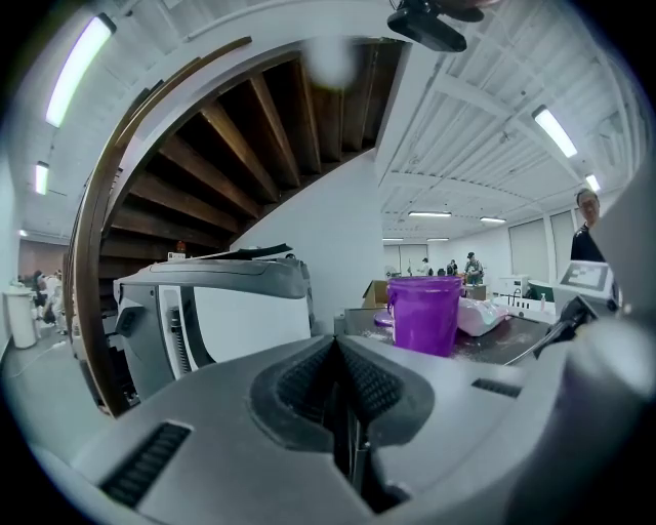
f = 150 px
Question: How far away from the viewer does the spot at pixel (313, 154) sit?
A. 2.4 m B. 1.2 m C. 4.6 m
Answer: B

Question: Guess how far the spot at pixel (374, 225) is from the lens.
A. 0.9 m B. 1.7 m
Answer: B

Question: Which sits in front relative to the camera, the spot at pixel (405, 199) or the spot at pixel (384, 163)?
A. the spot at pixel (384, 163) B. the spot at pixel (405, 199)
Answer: A

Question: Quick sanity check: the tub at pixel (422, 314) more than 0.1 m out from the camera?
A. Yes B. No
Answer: A

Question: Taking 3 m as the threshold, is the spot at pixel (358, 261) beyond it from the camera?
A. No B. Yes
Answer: A

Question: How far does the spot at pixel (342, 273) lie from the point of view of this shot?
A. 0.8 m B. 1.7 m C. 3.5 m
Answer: B

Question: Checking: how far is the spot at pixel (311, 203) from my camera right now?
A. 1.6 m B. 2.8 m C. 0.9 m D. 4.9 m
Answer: A

